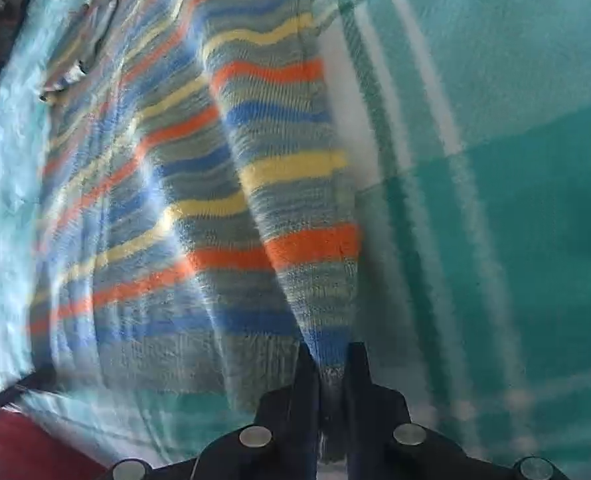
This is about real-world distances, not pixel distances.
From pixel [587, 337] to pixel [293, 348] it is 9 centimeters.
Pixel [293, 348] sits 13 centimeters from the camera.
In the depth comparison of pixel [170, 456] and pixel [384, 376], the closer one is pixel [384, 376].
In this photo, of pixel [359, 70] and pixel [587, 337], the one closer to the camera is pixel [587, 337].
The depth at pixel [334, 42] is 14 centimeters.
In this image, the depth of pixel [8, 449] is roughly 36 centimeters.
